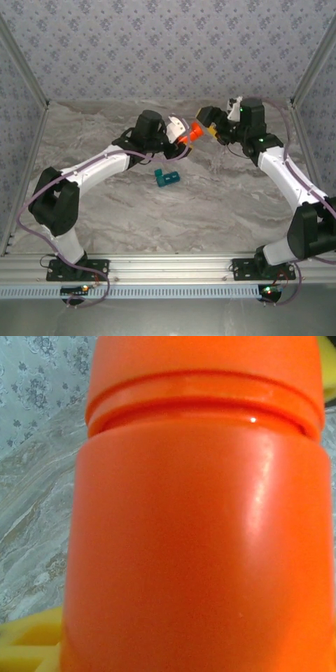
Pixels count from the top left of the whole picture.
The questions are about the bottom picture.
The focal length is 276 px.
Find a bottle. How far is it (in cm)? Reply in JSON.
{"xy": [198, 545], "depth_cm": 4.6}
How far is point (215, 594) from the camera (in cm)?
4.5
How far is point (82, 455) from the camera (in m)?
0.059
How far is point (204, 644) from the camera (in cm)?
4.5
